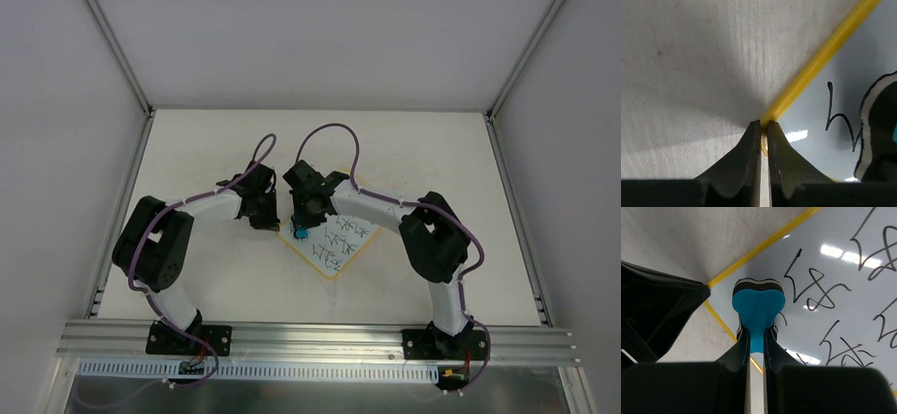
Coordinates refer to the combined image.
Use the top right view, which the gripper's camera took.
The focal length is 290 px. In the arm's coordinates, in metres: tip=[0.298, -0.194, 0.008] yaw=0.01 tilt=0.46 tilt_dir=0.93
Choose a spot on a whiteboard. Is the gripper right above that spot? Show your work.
Whiteboard: pixel (878, 67)
Where the gripper would land: (763, 125)
Error right in the image ≈ 0.063 m
Error up in the image ≈ 0.023 m
Image right, in the arm's axes = (cos(yaw), sin(yaw)) = (cos(0.01), sin(0.01)) = (1.000, 0.010)
Image up, in the arm's axes = (-sin(yaw), cos(yaw)) = (-0.010, 1.000)
Move = error right × image right + error up × image up = 0.063 × (1.000, 0.010) + 0.023 × (-0.010, 1.000) = (0.063, 0.024) m
New position = tip + move = (0.298, -0.194) + (0.063, 0.024) = (0.361, -0.170) m
Length of the move = √(0.063² + 0.024²) = 0.067 m
Lined up (within 0.02 m)? 0.067 ≥ 0.02, so no
